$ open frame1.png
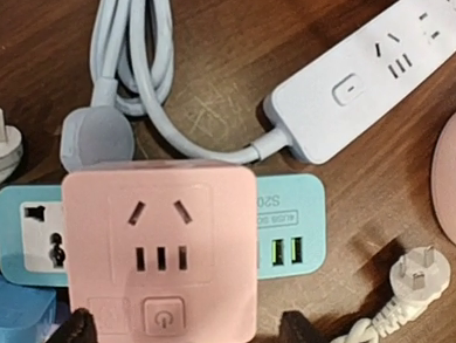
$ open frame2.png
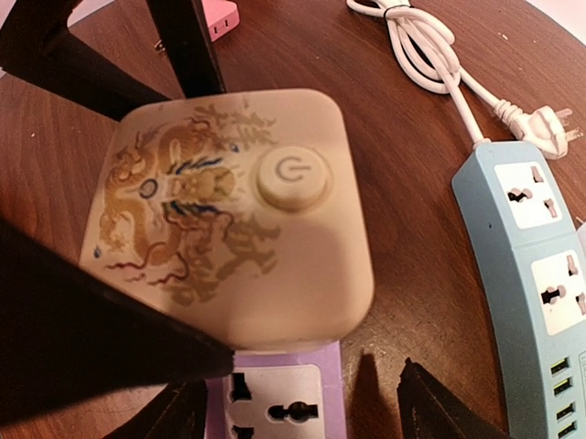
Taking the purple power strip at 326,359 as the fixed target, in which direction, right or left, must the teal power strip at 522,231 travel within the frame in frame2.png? Left
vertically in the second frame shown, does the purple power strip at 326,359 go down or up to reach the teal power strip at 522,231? Up
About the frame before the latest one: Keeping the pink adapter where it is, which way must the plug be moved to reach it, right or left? Left
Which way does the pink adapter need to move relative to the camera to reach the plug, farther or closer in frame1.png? Farther
